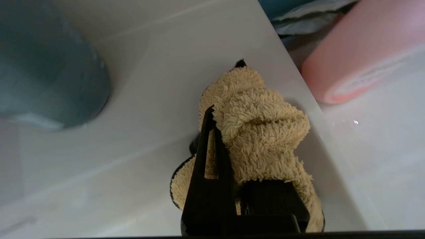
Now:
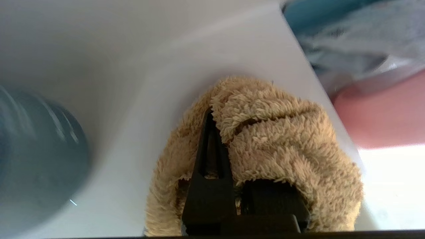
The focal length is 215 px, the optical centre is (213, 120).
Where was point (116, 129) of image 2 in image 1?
[137, 70]
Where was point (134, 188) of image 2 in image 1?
[147, 109]
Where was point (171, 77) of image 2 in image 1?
[178, 36]
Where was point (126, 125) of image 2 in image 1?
[144, 67]
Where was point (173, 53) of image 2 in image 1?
[180, 20]
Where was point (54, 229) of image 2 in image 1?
[90, 135]
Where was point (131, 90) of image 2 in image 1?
[149, 44]
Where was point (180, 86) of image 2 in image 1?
[184, 42]
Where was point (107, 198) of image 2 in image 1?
[128, 115]
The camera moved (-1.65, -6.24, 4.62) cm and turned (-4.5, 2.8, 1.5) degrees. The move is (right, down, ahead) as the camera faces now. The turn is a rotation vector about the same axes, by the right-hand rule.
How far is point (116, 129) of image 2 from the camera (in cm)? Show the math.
Match in image 1: (137, 70)
Lens distortion: small
Corrected for the turn = (137, 70) rotated by (4.5, -2.8, -1.5) degrees = (122, 53)
Parallax in y = 53 − 129 = -76 px
Pixels from centre = 53 − 120 = -67 px
Depth = (focal length × move down − pixels from centre × move ahead) ÷ parallax = (215 × (-6.24) − (-67) × 4.62) ÷ (-76) = (-1341.6 − (-309.54)) ÷ (-76) = -1032.06 ÷ (-76) = 13.6 cm
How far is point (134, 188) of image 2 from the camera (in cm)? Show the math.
Match in image 1: (147, 109)
Lens distortion: small
Corrected for the turn = (147, 109) rotated by (4.5, -2.8, -1.5) degrees = (134, 94)
Parallax in y = 94 − 188 = -94 px
Pixels from centre = 94 − 120 = -26 px
Depth = (focal length × move down − pixels from centre × move ahead) ÷ parallax = (215 × (-6.24) − (-26) × 4.62) ÷ (-94) = (-1341.6 − (-120.12)) ÷ (-94) = -1221.48 ÷ (-94) = 13.0 cm
